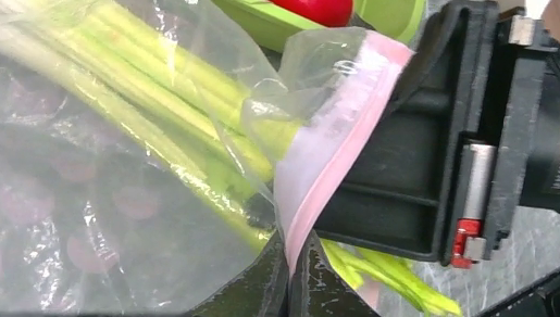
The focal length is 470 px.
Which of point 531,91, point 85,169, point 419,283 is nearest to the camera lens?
point 531,91

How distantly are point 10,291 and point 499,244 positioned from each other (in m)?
0.261

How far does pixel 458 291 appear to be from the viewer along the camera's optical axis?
0.426 m

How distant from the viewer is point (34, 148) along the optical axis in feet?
0.970

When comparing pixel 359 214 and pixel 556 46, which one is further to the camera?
pixel 359 214

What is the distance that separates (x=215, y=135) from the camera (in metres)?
0.204

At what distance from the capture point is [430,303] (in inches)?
7.96

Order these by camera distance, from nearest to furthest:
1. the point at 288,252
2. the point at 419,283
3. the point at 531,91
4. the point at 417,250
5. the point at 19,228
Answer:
1. the point at 288,252
2. the point at 531,91
3. the point at 417,250
4. the point at 419,283
5. the point at 19,228

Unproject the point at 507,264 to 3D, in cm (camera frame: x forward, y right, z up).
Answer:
(46.4, 23.6, -11.0)

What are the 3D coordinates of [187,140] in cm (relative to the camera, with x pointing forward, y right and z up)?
(20.9, -4.0, 0.8)

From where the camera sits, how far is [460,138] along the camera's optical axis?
17.2cm

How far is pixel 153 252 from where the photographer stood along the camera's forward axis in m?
0.313

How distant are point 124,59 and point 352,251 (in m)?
0.130

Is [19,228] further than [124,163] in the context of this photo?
No

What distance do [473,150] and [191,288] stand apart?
0.723 feet

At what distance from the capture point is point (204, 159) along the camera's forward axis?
0.208 metres

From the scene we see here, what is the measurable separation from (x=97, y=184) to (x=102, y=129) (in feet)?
0.118

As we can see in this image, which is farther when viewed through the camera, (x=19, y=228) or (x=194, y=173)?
(x=19, y=228)

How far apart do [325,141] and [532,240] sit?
0.442 metres

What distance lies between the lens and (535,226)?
498 mm

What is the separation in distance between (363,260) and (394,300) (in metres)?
0.207

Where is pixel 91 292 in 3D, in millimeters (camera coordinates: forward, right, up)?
(291, -114, -82)

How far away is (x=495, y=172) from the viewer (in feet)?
0.532
